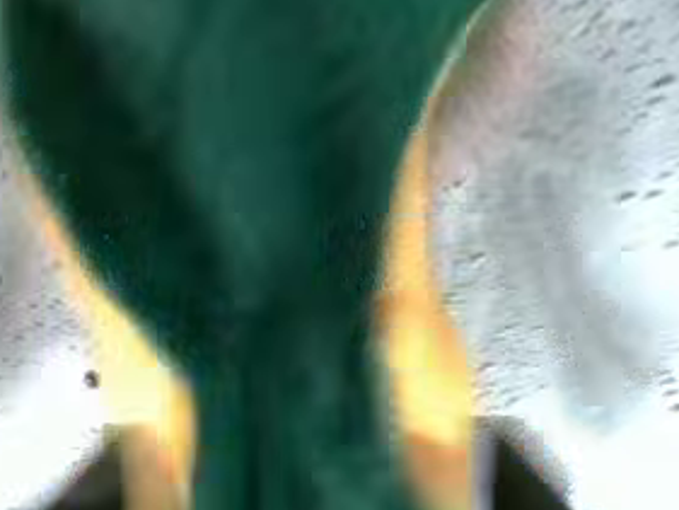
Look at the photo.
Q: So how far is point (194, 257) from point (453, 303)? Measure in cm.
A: 5.0
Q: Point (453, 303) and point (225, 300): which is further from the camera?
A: point (453, 303)
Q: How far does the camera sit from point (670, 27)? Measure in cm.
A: 12.6
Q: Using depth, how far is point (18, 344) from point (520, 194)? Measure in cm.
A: 9.7
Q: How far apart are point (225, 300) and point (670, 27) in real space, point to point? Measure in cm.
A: 8.4
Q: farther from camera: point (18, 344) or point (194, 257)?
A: point (18, 344)
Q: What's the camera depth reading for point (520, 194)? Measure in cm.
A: 13.8
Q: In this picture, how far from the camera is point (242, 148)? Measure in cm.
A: 11.9
